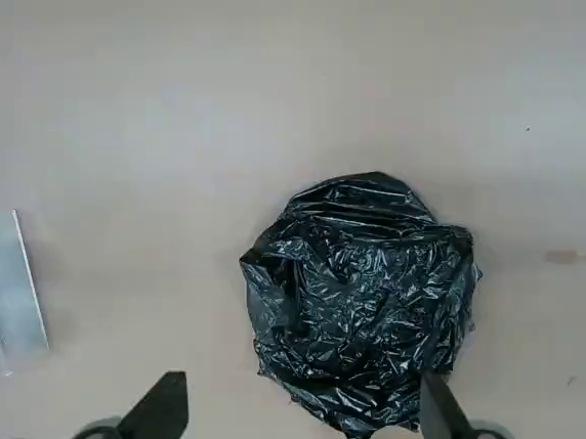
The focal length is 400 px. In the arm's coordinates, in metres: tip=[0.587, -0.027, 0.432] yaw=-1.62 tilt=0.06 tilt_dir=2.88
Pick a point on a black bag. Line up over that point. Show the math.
Black bag: pixel (362, 307)
Spot straight below the gripper: (330, 232)
Offset right in the image ≈ 0.046 m
Offset up in the image ≈ -0.118 m
Image right, in the arm's axes = (cos(yaw), sin(yaw)) = (cos(-1.62), sin(-1.62)) = (-0.049, -0.999)
Image up, in the arm's axes = (-sin(yaw), cos(yaw)) = (0.999, -0.049)
Move = offset right × image right + offset up × image up = 0.046 × (-0.049, -0.999) + (-0.118) × (0.999, -0.049) = (-0.120, -0.040) m
Goal = tip + move = (0.587, -0.027) + (-0.120, -0.040) = (0.467, -0.067) m
Distance to move = √((-0.120)² + (-0.040)²) = 0.126 m
Lined up to begin with (within 0.02 m)? 0.126 ≥ 0.02, so no
